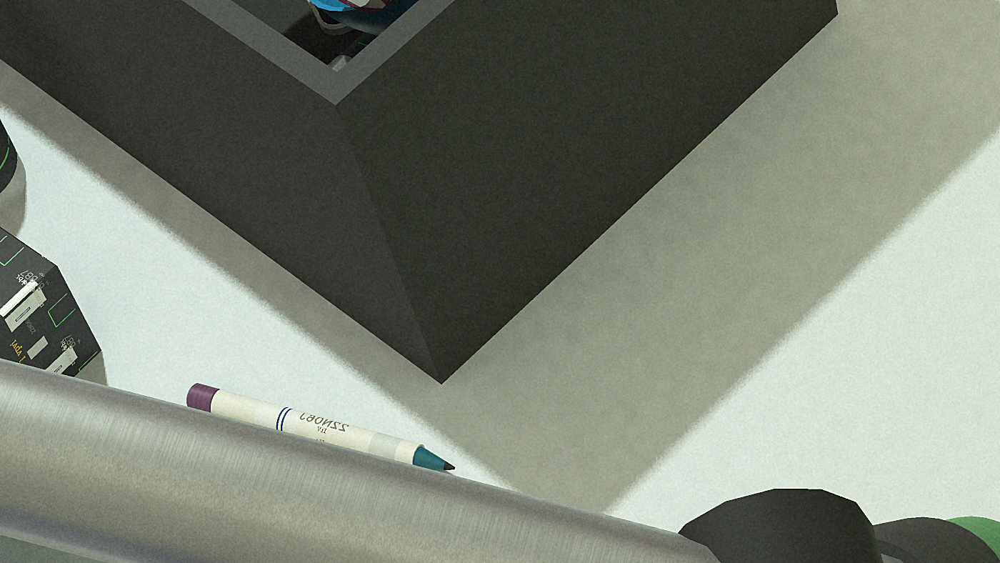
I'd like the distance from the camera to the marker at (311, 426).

That's 1.52 meters.

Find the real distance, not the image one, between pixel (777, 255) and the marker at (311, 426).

I get 0.25 meters.

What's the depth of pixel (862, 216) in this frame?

Looks like 1.55 meters.

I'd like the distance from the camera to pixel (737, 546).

About 1.01 meters.

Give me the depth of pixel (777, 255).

That's 1.55 meters.

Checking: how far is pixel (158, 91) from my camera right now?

It's roughly 1.56 meters from the lens.

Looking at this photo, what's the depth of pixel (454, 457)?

About 1.51 meters.

